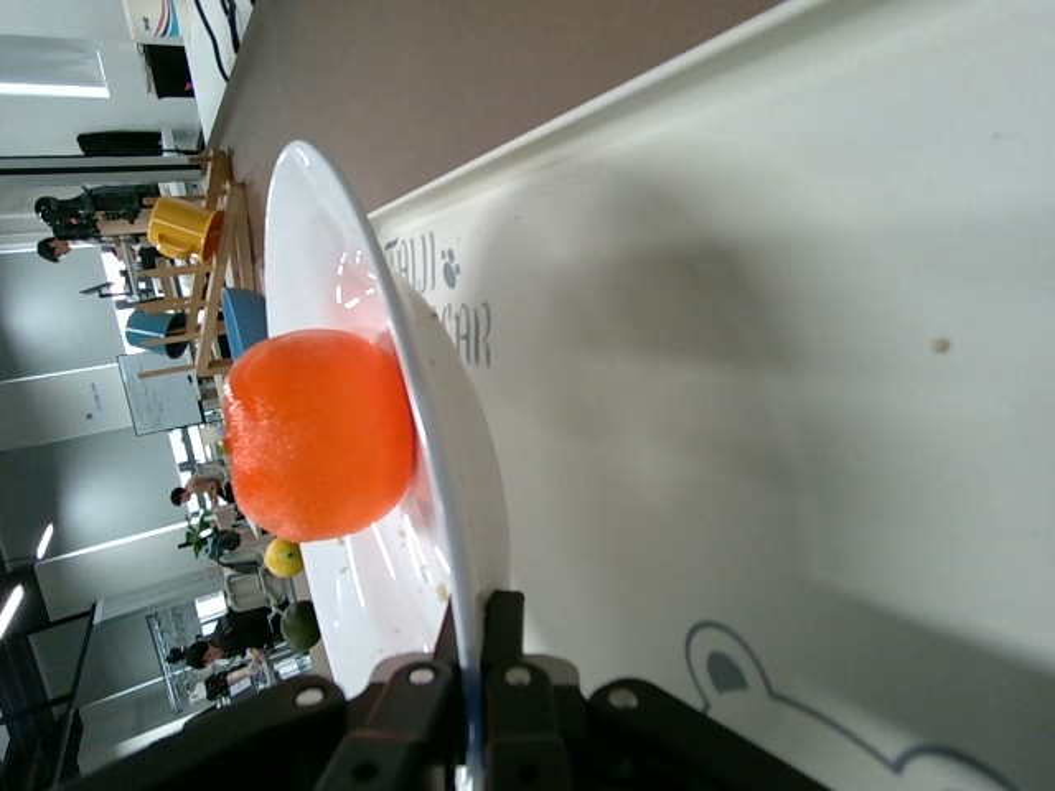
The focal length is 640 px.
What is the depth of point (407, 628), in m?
0.236
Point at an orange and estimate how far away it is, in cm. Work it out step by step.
Location: (317, 407)
Opposite edges: (307, 329), (333, 535)
Apparent size = √((333 − 307)² + (535 − 329)²) = 208 px
Actual size ≈ 6.4 cm
Distance = focal length × actual size ÷ apparent size = 640 × 6.4 ÷ 208 = 19.7 cm
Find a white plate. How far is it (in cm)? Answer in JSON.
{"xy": [383, 580], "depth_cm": 25.1}
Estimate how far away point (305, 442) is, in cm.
18.4
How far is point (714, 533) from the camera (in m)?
0.176
